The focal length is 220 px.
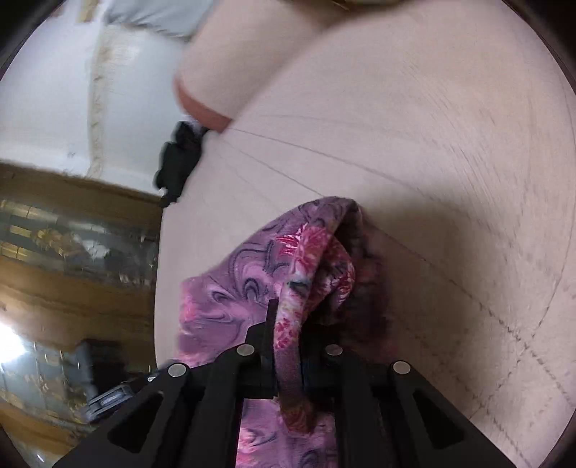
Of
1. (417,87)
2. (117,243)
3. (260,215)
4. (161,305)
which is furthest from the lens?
(117,243)

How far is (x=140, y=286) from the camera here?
1.041m

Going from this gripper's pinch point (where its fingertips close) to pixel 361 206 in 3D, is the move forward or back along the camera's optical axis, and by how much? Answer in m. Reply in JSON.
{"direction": "forward", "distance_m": 0.029}

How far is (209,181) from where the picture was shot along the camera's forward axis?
0.499 m

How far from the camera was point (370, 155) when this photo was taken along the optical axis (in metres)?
0.158

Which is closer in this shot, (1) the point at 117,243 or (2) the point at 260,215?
(2) the point at 260,215

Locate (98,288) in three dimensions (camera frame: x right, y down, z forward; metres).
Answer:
(-1.007, 0.218, 0.872)

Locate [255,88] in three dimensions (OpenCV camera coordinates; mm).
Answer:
(-61, -340, 375)

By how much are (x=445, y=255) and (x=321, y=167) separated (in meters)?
0.141

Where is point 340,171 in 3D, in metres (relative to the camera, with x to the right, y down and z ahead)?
(0.049, -0.068, 0.182)

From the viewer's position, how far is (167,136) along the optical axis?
0.848m

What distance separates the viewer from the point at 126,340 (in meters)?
0.913

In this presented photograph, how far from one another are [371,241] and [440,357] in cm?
9.0

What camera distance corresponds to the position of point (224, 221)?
360mm

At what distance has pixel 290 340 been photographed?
0.073 m

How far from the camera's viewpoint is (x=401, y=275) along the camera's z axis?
123 millimetres

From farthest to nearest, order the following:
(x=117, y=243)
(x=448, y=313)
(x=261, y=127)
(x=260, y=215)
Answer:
1. (x=117, y=243)
2. (x=261, y=127)
3. (x=260, y=215)
4. (x=448, y=313)

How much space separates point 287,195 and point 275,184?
3.6 cm

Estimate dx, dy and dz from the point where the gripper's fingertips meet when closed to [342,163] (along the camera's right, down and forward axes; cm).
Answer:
(5.0, -11.2, 5.2)

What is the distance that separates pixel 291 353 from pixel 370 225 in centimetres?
11.0

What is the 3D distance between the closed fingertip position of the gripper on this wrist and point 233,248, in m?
0.197

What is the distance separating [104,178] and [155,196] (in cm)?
37.2

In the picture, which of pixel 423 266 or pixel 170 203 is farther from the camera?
pixel 170 203

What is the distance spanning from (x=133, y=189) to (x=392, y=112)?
139.1cm

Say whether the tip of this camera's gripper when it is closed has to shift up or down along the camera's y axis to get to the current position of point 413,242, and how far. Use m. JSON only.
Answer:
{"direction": "up", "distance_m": 0.040}

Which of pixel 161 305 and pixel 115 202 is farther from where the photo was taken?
pixel 115 202

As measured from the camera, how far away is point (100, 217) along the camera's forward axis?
938 millimetres
